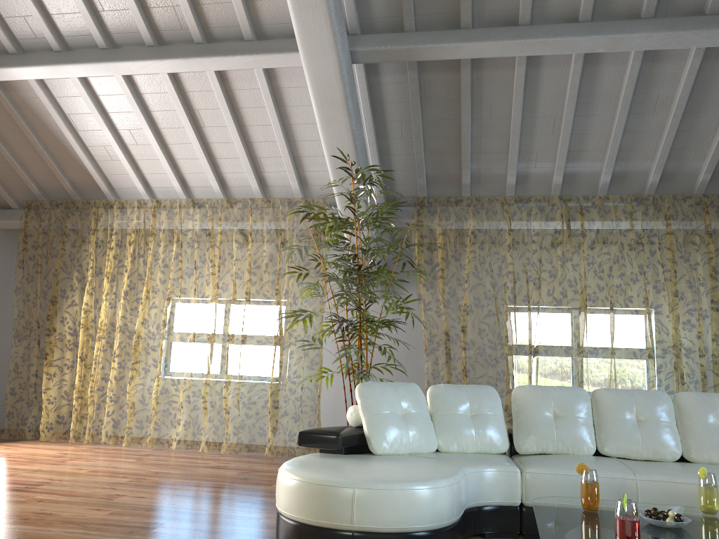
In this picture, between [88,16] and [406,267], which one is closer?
[88,16]

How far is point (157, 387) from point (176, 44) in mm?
17791

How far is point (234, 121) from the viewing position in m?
5.72

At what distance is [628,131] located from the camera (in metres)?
5.38

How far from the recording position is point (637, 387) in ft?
34.4

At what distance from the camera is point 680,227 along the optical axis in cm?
1072

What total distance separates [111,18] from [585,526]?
4.96 metres

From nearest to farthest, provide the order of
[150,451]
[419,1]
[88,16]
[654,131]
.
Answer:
[419,1]
[88,16]
[654,131]
[150,451]

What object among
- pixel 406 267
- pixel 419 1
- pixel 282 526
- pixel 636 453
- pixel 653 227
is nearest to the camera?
pixel 282 526

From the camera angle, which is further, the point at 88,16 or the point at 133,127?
the point at 133,127

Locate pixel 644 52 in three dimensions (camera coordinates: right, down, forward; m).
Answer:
(2.18, -1.66, 4.75)

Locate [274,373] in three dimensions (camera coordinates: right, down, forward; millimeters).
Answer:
(-2648, 3264, 19490)

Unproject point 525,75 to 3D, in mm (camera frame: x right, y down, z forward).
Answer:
(1343, -1571, 5037)

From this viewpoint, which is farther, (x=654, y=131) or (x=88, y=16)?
(x=654, y=131)

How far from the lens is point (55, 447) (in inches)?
236

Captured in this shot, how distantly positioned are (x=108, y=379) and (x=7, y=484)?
38.4 ft

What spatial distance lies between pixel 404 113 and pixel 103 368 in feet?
40.9

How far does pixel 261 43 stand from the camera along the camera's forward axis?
4.94 metres

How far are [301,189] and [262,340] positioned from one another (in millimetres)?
8147

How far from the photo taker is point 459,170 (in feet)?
19.6

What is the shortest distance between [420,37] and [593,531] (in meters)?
3.67

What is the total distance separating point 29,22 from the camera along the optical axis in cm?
517

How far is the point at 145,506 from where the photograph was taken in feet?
12.1
